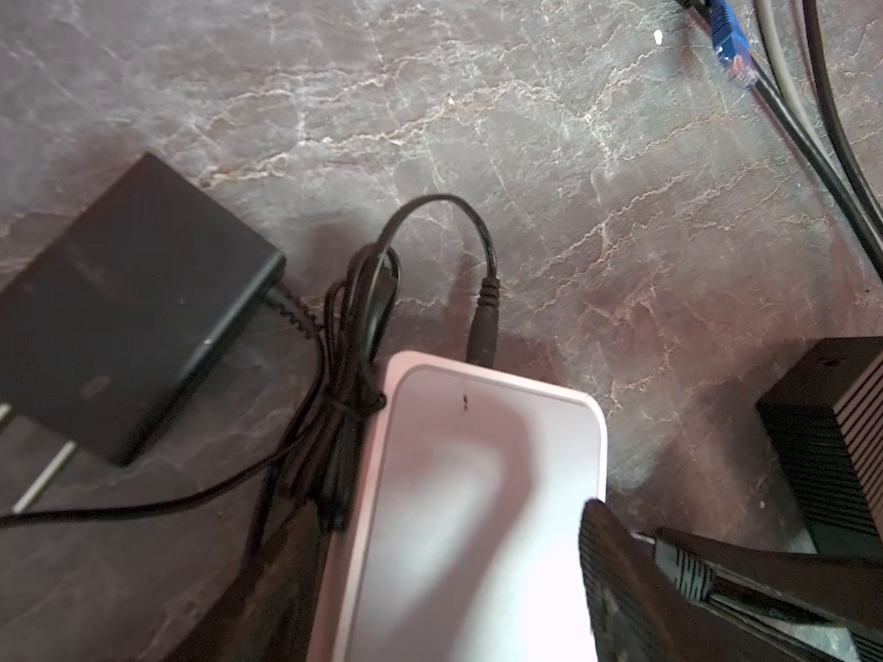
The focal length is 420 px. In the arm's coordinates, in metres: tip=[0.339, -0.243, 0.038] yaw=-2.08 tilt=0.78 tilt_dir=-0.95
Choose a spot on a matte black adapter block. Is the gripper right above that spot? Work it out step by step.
Matte black adapter block: at (98, 339)
Spot straight below the gripper: (436, 522)
Error right in the picture ≈ -0.068 m
Error up in the picture ≈ 0.038 m
Picture right, in the arm's axes = (cos(yaw), sin(yaw)) = (cos(-2.08), sin(-2.08)) = (-0.487, -0.873)
Picture up, in the arm's axes = (-sin(yaw), cos(yaw)) = (0.873, -0.487)
Move = error right · picture right + error up · picture up = -0.068 · (-0.487, -0.873) + 0.038 · (0.873, -0.487) = (0.066, 0.041) m
Target = tip + move = (0.339, -0.243) + (0.066, 0.041) = (0.405, -0.202) m
Length of the move = √(0.066² + 0.041²) = 0.078 m
Lined up (within 0.02 m)? 0.078 ≥ 0.02, so no
